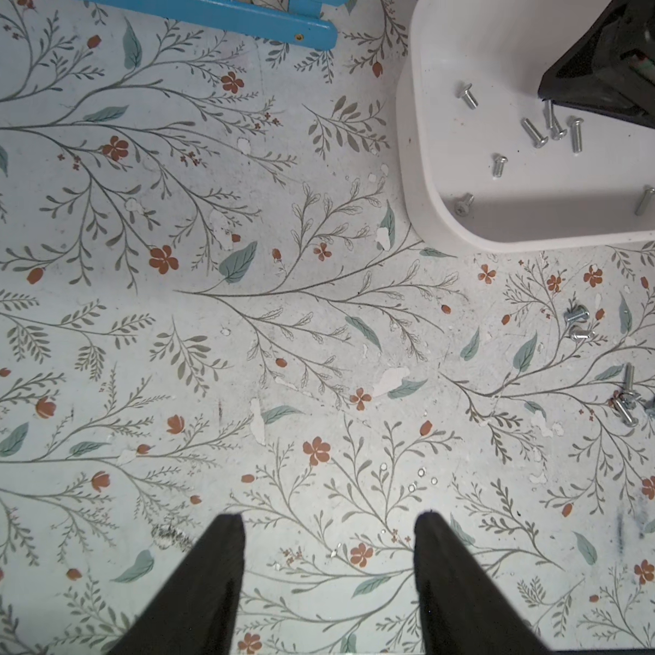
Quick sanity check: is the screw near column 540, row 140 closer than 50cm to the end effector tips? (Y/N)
Y

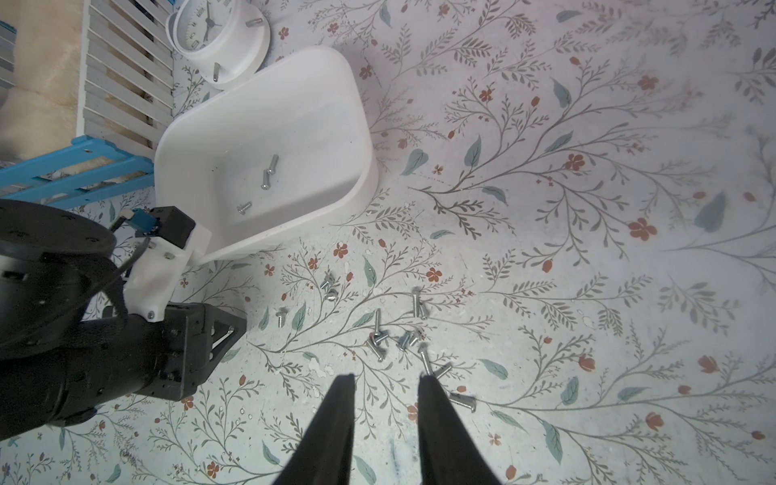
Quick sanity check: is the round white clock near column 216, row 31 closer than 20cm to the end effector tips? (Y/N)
N

